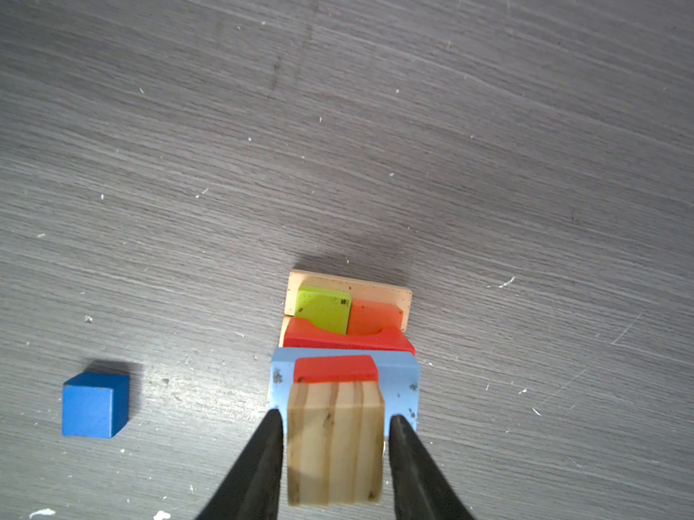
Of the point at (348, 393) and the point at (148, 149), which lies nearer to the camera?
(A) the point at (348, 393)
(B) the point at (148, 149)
A
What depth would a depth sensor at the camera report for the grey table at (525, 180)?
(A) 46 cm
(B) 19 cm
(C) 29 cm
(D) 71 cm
B
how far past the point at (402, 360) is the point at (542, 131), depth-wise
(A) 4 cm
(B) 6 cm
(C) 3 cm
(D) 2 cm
B
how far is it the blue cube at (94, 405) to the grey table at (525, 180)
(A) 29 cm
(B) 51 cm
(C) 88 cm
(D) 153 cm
A
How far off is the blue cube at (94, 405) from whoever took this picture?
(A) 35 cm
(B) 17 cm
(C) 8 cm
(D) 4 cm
B
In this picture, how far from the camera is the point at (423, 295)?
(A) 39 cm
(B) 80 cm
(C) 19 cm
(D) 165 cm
C
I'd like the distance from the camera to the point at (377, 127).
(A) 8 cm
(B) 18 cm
B
